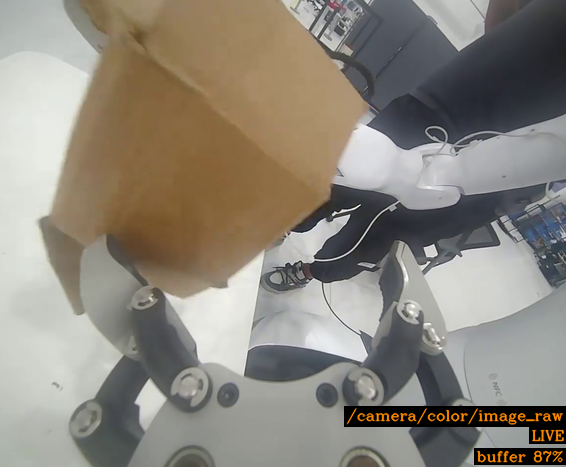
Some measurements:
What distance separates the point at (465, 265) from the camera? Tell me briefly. The depth is 3.0 m.
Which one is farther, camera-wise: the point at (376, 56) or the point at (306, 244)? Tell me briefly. It's the point at (376, 56).
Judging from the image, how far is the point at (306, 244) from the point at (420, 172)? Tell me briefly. Somewhere around 1.2 m.
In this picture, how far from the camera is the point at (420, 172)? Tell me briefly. Maybe 0.4 m.
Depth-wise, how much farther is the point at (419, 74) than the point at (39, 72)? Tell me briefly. Around 3.4 m, I think.
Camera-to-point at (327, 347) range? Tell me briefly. The camera is 0.8 m from the point at (327, 347).
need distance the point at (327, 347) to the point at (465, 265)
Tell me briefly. That's roughly 3.1 m.
